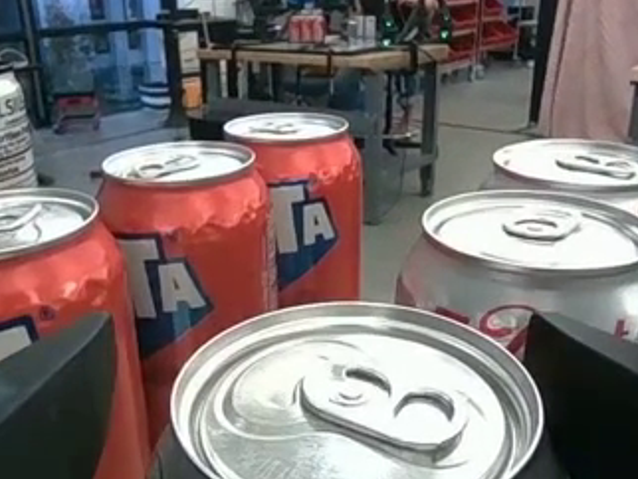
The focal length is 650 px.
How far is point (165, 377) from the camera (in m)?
0.219
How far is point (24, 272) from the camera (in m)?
0.157
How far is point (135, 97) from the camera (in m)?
5.168
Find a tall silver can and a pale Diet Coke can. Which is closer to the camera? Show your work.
Tall silver can: at (357, 478), depth: about 8.3 cm
Pale Diet Coke can: at (522, 252), depth: about 14.3 cm
Compare the depths: 8.3 < 14.3
Closer: tall silver can
